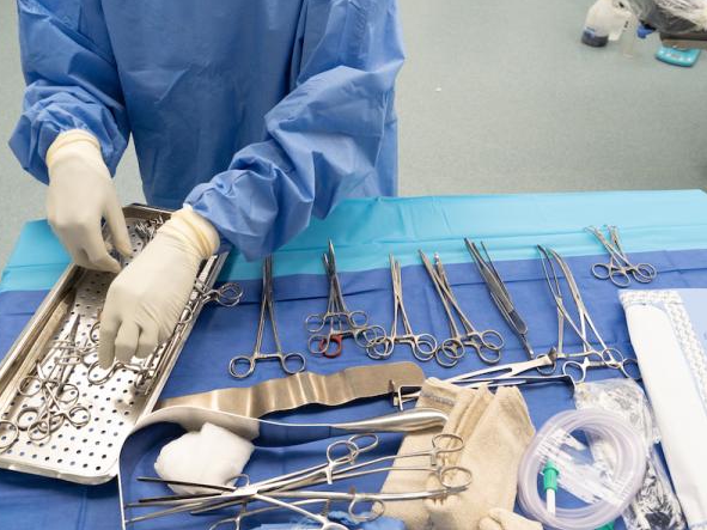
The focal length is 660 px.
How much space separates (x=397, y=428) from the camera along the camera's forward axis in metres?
1.01

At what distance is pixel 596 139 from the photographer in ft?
10.5

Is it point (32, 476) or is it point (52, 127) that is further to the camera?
point (52, 127)

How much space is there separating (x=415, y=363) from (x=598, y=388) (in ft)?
1.05

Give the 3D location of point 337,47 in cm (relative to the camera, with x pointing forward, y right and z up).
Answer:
(117, -3, 39)

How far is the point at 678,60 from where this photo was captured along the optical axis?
3.71 meters

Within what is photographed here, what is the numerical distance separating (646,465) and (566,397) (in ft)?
0.54

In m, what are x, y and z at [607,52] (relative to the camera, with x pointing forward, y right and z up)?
(3.80, 1.46, 1.22)

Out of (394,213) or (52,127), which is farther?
(394,213)

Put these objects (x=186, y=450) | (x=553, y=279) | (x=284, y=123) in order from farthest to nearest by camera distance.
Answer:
(x=553, y=279) → (x=284, y=123) → (x=186, y=450)

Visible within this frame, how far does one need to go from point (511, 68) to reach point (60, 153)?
2966mm

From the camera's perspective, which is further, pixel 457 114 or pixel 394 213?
pixel 457 114

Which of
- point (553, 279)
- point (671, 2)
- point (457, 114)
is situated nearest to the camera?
point (553, 279)

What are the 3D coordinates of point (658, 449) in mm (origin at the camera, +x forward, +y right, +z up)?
(1068, 498, -301)

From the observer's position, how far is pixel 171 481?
3.03 feet

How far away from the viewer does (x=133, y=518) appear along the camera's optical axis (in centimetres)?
92

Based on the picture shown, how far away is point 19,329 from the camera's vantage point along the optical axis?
120 centimetres

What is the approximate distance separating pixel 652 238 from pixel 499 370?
1.84 feet

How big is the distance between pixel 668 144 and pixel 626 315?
7.46 ft

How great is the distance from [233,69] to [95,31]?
28 cm

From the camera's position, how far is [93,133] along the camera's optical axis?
1269 mm

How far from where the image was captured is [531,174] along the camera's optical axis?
2977mm

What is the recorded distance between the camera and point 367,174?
4.19ft
